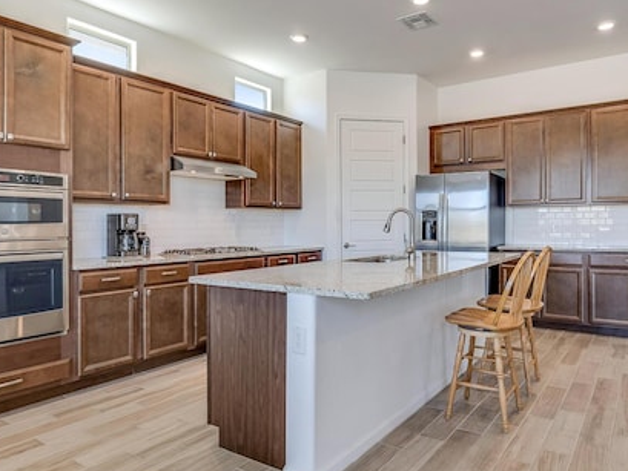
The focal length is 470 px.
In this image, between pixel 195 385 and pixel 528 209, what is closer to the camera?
pixel 195 385

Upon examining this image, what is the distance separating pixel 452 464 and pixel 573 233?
3.82m

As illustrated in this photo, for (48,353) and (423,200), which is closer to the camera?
(48,353)

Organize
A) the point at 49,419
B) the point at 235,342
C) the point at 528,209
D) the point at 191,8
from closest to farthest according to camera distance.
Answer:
the point at 235,342
the point at 49,419
the point at 191,8
the point at 528,209

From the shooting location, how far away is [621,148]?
4.49 metres

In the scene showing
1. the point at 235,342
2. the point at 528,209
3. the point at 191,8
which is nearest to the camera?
the point at 235,342

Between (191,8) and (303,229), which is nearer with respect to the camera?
(191,8)

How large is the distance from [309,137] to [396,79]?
4.16ft

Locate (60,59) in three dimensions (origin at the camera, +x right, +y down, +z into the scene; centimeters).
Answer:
(-167, -119, 339)

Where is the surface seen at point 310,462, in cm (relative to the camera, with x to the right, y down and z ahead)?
(0, 98, 208)

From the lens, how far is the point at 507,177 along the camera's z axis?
5.19 meters

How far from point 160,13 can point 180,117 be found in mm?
866

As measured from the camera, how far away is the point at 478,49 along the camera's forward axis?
4.71 meters

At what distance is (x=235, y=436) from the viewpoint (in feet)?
8.01

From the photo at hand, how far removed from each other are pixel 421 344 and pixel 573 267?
100 inches

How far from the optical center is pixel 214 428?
8.98 ft

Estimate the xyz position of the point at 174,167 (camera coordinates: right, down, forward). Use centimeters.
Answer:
(-119, -59, 431)

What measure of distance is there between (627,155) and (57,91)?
499 cm

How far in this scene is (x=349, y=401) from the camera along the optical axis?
7.57 ft

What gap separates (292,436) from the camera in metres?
2.15

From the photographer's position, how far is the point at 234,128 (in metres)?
4.86

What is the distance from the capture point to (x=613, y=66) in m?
4.80

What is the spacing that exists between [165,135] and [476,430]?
3.37 m
